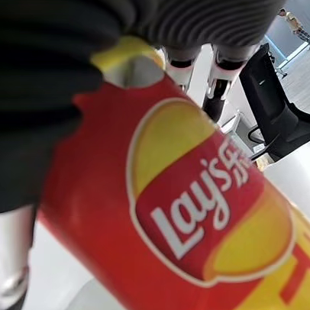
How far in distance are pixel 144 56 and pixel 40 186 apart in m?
0.052

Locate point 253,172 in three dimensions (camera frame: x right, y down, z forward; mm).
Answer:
(34, 6, 83)

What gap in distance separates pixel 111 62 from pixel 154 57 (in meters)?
0.015

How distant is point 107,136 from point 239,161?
0.149ft

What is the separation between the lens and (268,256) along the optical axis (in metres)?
0.073

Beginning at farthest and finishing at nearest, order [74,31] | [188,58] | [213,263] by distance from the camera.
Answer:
[188,58] > [213,263] > [74,31]

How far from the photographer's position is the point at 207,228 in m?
0.073

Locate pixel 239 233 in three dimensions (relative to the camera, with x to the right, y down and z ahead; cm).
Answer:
(2.7, 2.5, 7.4)

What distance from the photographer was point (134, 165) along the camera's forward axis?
0.073 meters

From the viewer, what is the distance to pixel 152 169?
0.074 m

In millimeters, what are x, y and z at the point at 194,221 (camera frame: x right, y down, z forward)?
(12, 20, 73)

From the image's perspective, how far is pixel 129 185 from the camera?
0.236 feet

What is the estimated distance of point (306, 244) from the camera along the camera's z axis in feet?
0.252

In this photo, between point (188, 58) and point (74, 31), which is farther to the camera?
point (188, 58)

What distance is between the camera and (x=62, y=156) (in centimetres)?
7.4

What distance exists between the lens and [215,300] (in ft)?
0.226

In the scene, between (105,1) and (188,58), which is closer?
(105,1)

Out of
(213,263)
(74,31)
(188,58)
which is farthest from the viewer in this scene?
(188,58)

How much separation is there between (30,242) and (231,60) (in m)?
0.125

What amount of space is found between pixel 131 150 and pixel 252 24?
59mm

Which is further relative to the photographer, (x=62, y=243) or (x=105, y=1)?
(x=62, y=243)

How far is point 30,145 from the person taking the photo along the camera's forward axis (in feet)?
0.172

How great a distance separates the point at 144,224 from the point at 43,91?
4.4 cm
